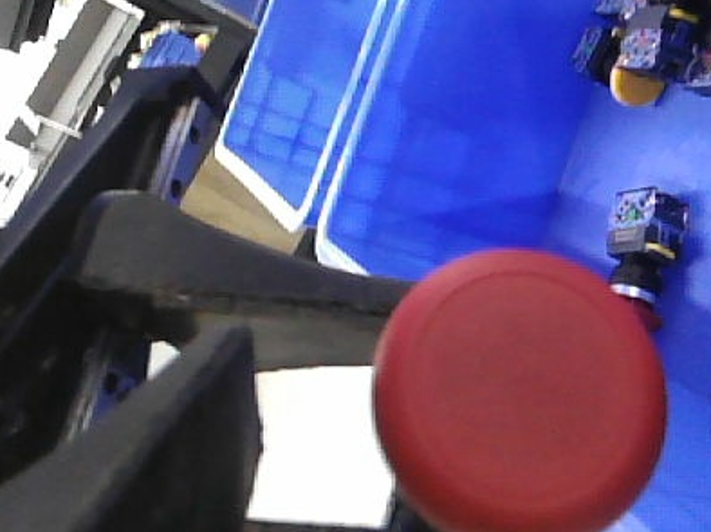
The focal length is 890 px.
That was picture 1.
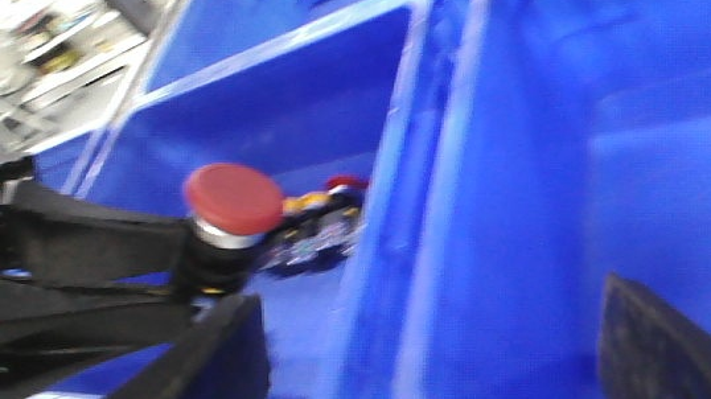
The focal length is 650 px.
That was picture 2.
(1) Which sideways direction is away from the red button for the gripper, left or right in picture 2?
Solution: Right.
